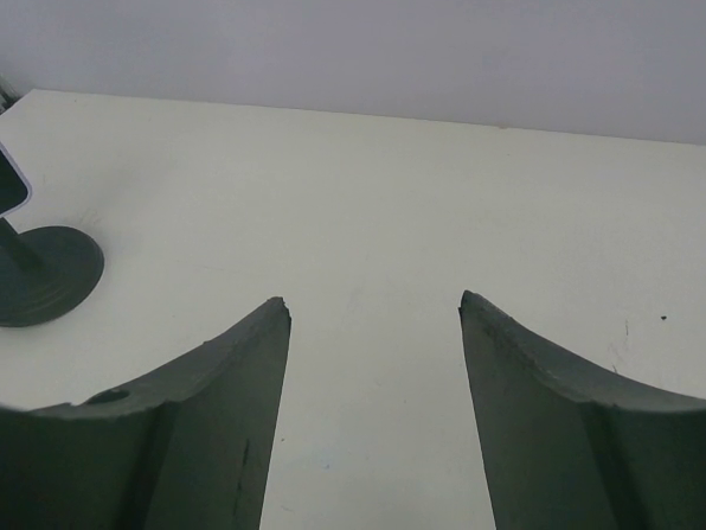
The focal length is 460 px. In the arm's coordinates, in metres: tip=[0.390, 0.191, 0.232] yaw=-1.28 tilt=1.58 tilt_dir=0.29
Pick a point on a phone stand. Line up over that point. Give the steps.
Phone stand: pixel (50, 266)
Going straight down, the gripper lands at: (407, 481)
Gap right in the picture ≈ -0.330 m
Gap up in the picture ≈ 0.185 m
Picture right, in the arm's axes = (cos(yaw), sin(yaw)) = (cos(-1.28), sin(-1.28)) = (0.287, -0.958)
Picture up, in the arm's axes = (-sin(yaw), cos(yaw)) = (0.958, 0.287)
Move = gap right × picture right + gap up × picture up = -0.330 × (0.287, -0.958) + 0.185 × (0.958, 0.287) = (0.083, 0.369) m
Target = tip + move = (0.390, 0.191) + (0.083, 0.369) = (0.473, 0.560) m
Length of the move = √(0.083² + 0.369²) = 0.378 m
Lined up before moving (within 0.02 m)? 0.378 ≥ 0.02, so no
